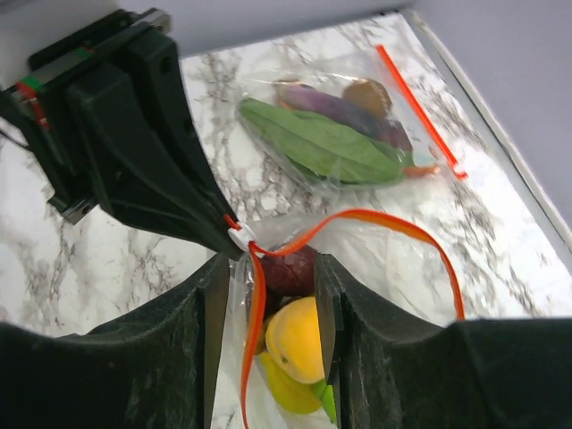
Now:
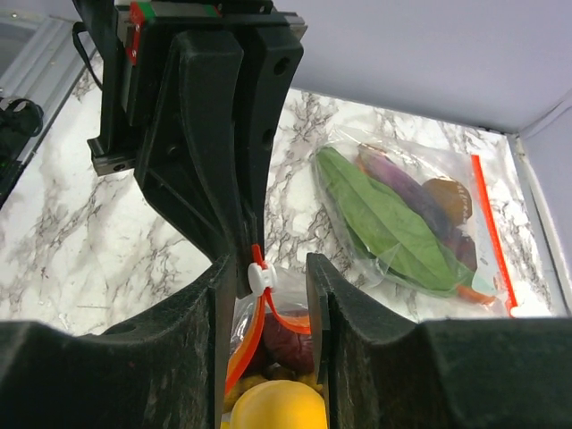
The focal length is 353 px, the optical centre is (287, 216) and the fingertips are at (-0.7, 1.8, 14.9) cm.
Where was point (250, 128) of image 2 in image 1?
[170, 128]
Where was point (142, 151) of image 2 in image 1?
[96, 187]
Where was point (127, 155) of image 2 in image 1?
[86, 196]
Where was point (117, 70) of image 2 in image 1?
[38, 137]
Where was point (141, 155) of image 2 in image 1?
[97, 190]
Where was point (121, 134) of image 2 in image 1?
[72, 183]
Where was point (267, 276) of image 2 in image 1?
[244, 233]
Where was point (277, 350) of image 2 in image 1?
[280, 287]
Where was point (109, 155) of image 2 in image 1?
[72, 204]
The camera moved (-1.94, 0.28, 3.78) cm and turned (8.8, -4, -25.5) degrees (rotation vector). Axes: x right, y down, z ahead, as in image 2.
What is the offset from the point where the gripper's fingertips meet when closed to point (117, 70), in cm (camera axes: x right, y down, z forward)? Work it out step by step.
Match in image 1: (38, 137)
Lens distortion: small
Corrected for the turn = (38, 137) rotated by (-8.8, 4, 25.5) degrees = (123, 107)
Disparity in y = 107 - 70 = 37 px
Pixels from centre = 107 - 216 = -109 px
Depth = (focal length × move down - pixels from centre × move ahead) / disparity = (353 × 0.28 - (-109) × 3.78) / 37 = (98.84 - (-412.02)) / 37 = 510.86 / 37 = 13.8 cm
Right of the camera = (x - centre x) × depth / focal length = (117 - 287) × 13.8 / 353 = -6.6 cm
Down from the camera = (y - centre y) × depth / focal length = (70 - 216) × 13.8 / 353 = -5.7 cm
Offset = (right, down, depth) - fingertips = (-6.6, -5.7, 13.8) - (-0.7, 1.8, 14.9) = (-5.9, -7.5, -1.1) cm
If I closed now, would that point be between the fingertips? no
